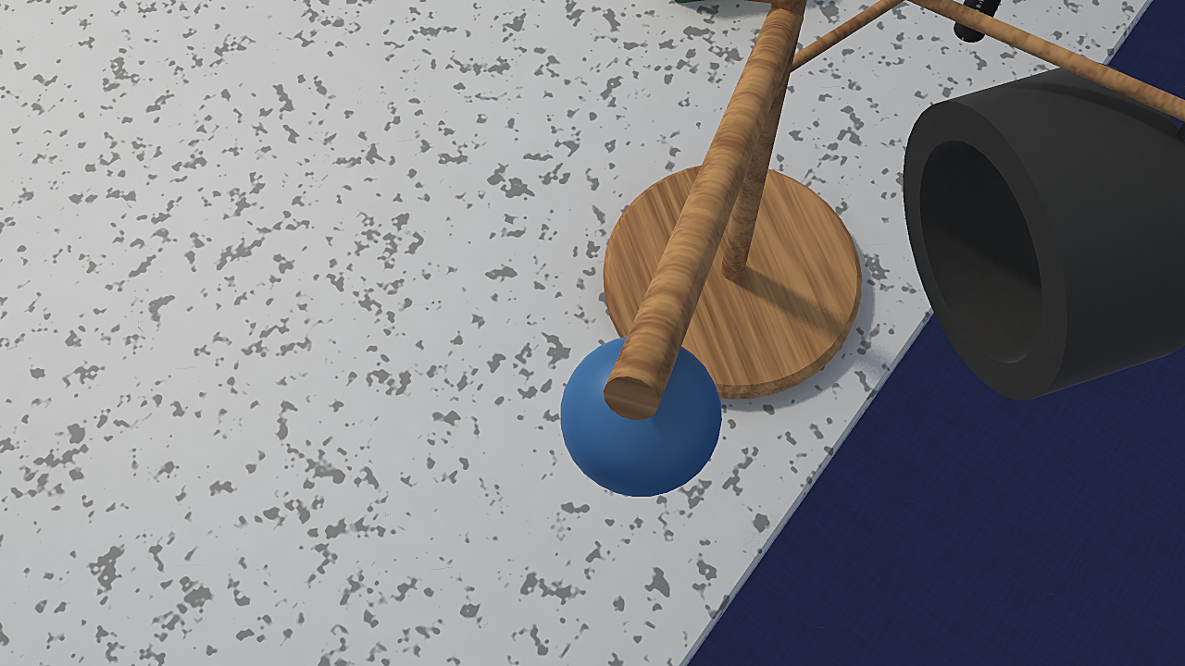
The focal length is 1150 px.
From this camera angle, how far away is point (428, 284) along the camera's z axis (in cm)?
59.7

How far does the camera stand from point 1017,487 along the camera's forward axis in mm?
1183

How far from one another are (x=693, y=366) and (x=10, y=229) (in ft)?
1.582

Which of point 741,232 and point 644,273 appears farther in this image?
point 644,273

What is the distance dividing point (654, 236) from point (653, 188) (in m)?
0.029

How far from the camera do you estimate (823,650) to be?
3.674 feet

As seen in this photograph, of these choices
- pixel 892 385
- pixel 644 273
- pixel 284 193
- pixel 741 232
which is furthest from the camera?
pixel 892 385

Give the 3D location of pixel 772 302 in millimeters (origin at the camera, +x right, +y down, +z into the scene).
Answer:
(90, -15, 574)

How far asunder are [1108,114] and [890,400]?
2.987ft

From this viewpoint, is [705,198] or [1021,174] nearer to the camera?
[705,198]

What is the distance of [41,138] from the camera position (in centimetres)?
63.7

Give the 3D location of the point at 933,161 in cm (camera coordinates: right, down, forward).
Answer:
(11.7, -5.9, 39.4)

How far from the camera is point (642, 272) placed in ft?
1.909

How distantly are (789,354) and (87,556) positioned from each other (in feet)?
1.144

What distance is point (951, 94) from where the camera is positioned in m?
0.639

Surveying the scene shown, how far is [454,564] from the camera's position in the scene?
53.7cm

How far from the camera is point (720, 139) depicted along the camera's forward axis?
0.324 metres

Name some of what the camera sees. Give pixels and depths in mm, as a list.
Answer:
- ball (645, 442): 264 mm
